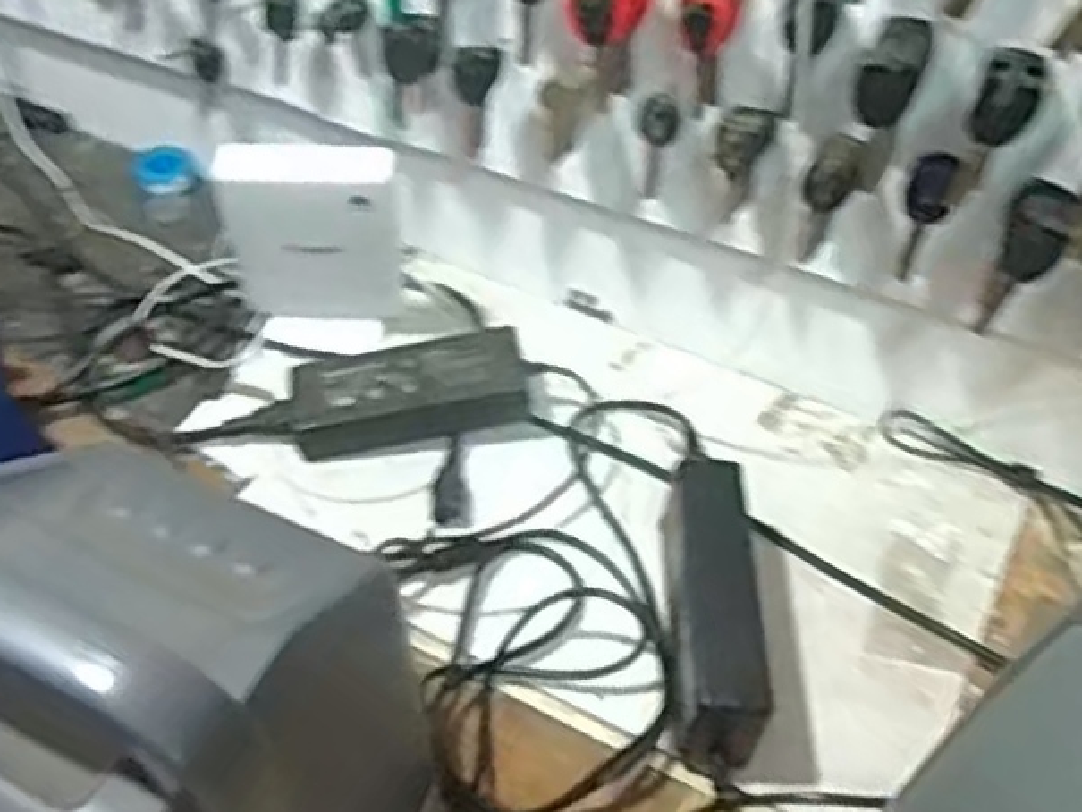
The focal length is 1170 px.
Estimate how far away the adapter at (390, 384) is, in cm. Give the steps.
Opposite edges: (282, 419), (528, 372)
True span ≈ 17.7 cm
Apparent span = sqrt((528 - 282)^2 + (419 - 372)^2) = 250 px
Depth = focal length * true span / apparent span = 1170 * 17.7 / 250 = 82.8 cm
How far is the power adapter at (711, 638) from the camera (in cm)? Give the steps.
Opposite edges: (709, 456), (725, 781)
True span ≈ 19.2 cm
Apparent span = sqrt((725 - 709)^2 + (781 - 456)^2) = 325 px
Depth = focal length * true span / apparent span = 1170 * 19.2 / 325 = 69.1 cm
